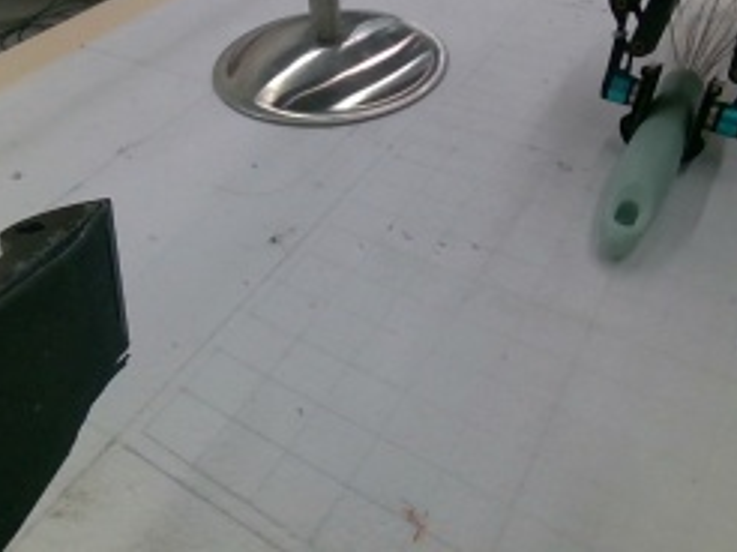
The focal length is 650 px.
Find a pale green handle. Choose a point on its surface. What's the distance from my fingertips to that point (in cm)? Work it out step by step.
Where the fingertips would meet: at (424, 235), depth: about 11.4 cm
Pale green handle: at (648, 166), depth: about 28.5 cm
Forward = object depth - fingertip depth = 28.5 - 11.4 = 17.1 cm
Right of the fingertips: about 11.3 cm
Down from the fingertips: about -1.9 cm
Total distance = sqrt(forward^2 + right^2 + down^2) = sqrt(17.1^2 + 11.3^2 + (-1.9)^2) = 20.6 cm
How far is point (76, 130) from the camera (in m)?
0.374
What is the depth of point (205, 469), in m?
0.211
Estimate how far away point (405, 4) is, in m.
0.485
